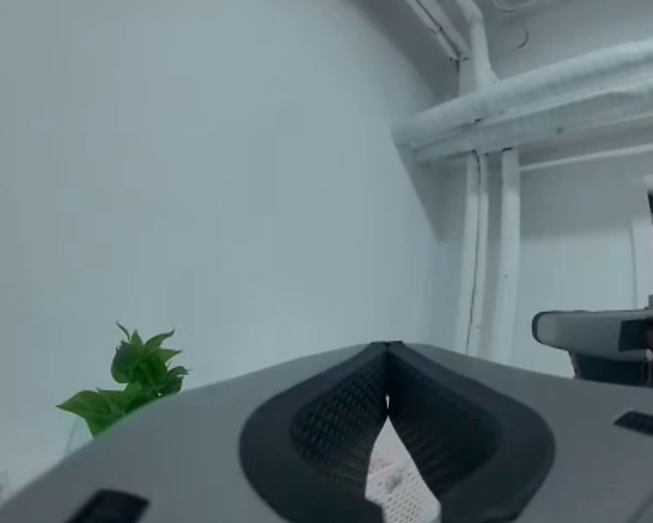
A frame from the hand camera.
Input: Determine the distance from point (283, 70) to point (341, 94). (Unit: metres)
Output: 0.301 meters or so.
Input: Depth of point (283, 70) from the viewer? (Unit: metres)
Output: Estimated at 0.870 meters.
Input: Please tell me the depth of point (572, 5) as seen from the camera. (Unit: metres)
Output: It's 0.632 meters away.
